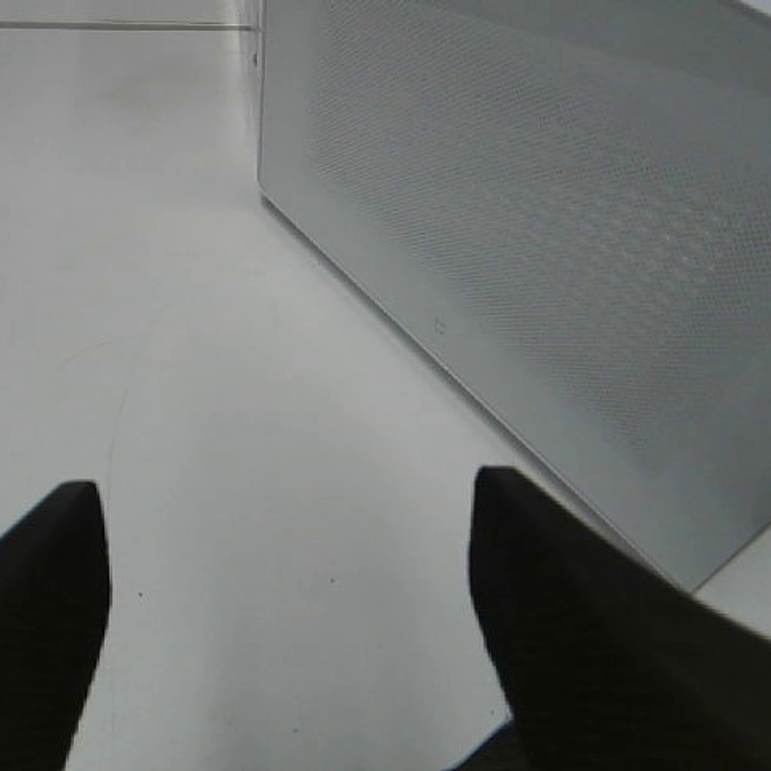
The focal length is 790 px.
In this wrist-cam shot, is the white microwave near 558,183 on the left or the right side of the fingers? Right, no doubt.
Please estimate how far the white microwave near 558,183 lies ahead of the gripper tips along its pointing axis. 7.8 in forward.
